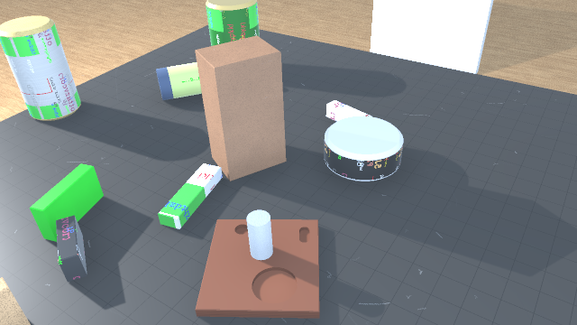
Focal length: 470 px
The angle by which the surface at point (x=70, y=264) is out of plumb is 0°.
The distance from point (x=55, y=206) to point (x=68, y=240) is 4 centimetres.
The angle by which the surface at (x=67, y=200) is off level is 90°.
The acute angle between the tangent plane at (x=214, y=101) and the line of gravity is 0°.
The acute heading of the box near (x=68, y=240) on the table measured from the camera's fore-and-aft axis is 22°.
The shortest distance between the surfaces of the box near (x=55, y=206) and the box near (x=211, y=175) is 8 centimetres.
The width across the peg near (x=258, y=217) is 2 centimetres.
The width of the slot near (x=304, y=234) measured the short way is 1 centimetre.
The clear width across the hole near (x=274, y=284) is 4 centimetres.
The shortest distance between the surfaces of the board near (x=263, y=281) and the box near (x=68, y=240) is 10 centimetres.
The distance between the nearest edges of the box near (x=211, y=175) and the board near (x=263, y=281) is 3 centimetres.
